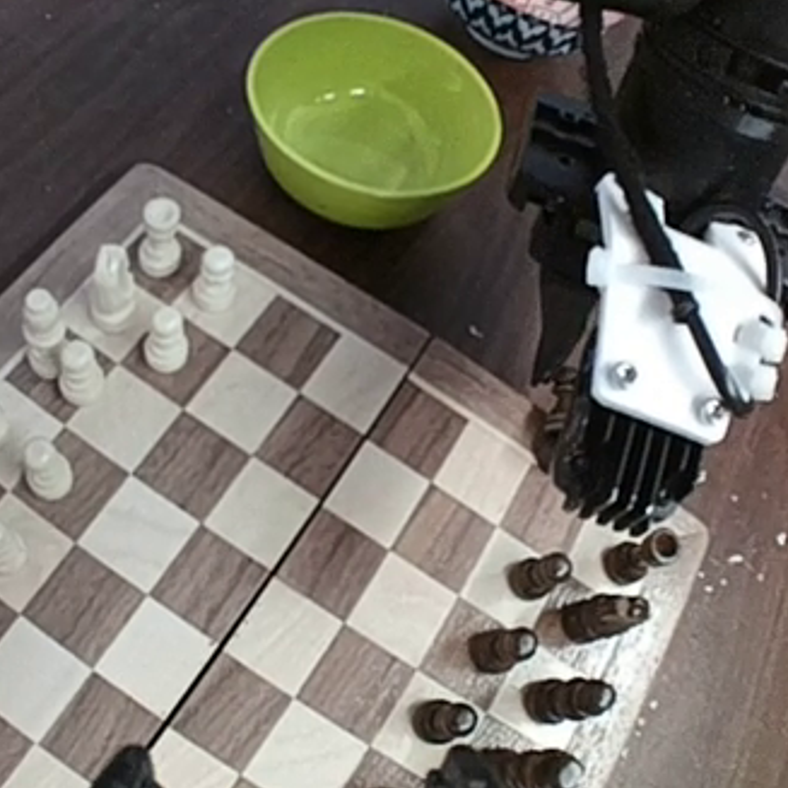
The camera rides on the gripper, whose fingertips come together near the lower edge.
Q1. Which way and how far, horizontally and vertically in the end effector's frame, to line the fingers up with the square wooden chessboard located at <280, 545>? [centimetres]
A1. Move 0.6cm to the left and 8.1cm down.

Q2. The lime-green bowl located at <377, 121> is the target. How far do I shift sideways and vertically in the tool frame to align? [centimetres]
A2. Shift 3.7cm to the right and 3.7cm up.

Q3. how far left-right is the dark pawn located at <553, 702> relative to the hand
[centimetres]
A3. From here, 8.4cm to the right.

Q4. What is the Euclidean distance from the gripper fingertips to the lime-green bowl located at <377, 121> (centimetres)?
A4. approx 33.4cm

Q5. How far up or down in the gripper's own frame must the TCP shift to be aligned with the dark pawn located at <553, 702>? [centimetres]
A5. It's 11.5cm down in the gripper's frame.

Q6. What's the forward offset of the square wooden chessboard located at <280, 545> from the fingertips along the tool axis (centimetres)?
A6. 15.7cm forward.

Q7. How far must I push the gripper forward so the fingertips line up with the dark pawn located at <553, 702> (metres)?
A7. 0.112m along the approach axis.

